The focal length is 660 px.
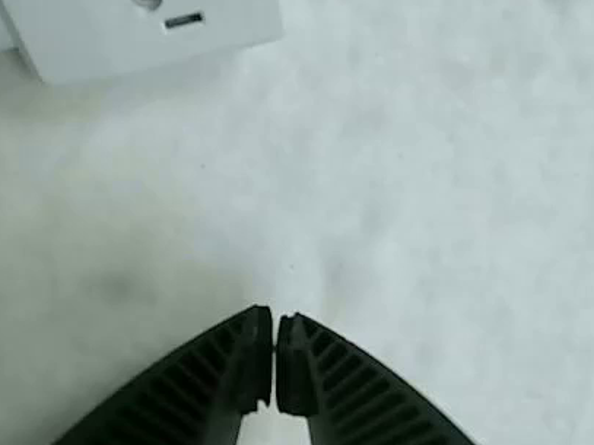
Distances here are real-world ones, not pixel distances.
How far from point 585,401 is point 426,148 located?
0.220 ft

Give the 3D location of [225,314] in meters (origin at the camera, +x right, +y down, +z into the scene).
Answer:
(-0.015, 0.019, 0.133)

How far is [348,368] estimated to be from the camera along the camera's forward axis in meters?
0.112

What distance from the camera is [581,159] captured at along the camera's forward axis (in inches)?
5.89

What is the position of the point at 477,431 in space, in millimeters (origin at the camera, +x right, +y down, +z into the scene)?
(39, 45, 140)

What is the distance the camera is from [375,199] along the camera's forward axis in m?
0.141

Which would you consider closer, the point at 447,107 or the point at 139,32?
the point at 139,32

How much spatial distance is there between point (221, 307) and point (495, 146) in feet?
0.229

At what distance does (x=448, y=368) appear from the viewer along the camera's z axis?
0.460ft

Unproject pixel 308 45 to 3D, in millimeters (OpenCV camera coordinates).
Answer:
(3, -37, 141)

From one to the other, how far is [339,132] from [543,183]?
4.8cm

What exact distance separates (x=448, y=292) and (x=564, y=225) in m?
0.032

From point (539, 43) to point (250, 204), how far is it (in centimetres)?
7.6

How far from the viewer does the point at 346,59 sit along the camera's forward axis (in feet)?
0.466

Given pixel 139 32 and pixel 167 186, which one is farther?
pixel 167 186

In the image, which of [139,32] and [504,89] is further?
[504,89]

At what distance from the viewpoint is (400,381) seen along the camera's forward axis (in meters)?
0.107

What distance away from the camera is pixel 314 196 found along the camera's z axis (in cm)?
13.9

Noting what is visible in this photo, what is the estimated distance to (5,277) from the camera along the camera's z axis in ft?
0.418

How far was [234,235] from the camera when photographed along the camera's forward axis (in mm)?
135

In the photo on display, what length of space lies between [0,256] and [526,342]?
0.110 metres

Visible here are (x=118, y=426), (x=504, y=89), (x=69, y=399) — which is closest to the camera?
(x=118, y=426)

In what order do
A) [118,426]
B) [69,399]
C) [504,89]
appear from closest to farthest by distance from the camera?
[118,426]
[69,399]
[504,89]
